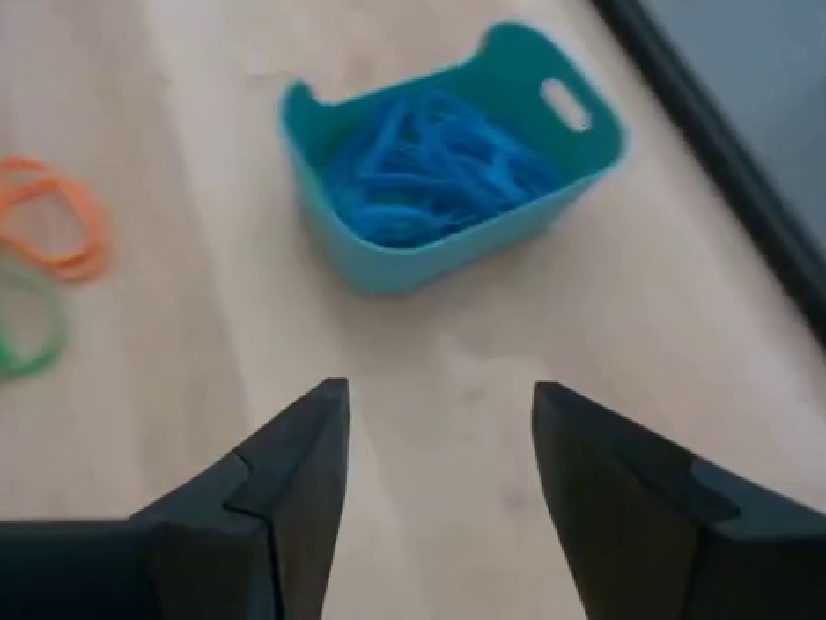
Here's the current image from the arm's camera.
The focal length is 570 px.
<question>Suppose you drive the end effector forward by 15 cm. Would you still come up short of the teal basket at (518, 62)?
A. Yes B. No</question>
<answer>A.</answer>
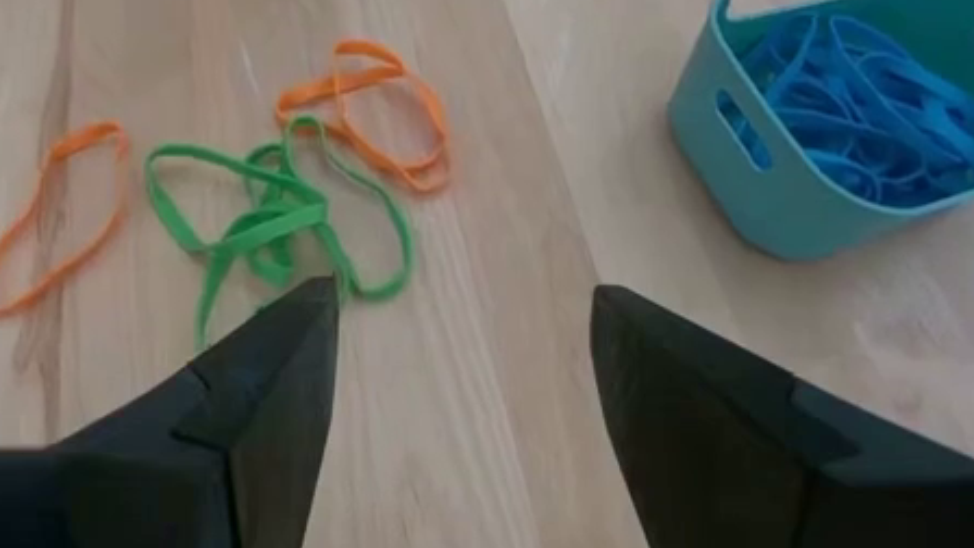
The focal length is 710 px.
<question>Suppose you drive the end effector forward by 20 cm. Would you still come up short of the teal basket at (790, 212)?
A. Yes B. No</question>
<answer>B.</answer>
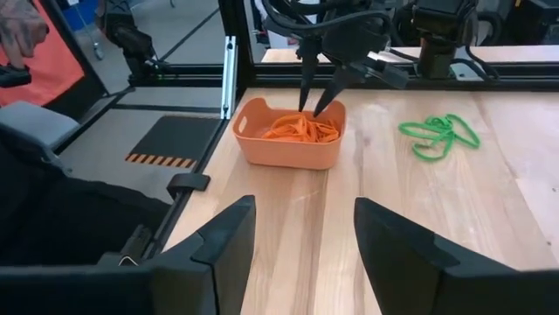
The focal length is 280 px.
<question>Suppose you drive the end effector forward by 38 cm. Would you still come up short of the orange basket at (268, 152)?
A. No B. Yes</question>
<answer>A.</answer>
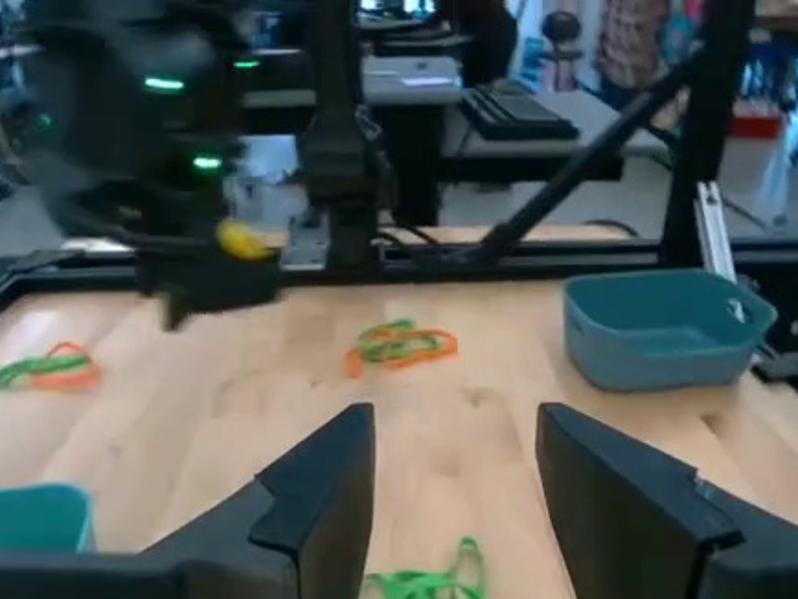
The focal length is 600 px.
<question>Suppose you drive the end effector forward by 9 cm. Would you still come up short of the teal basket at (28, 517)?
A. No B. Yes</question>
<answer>B.</answer>
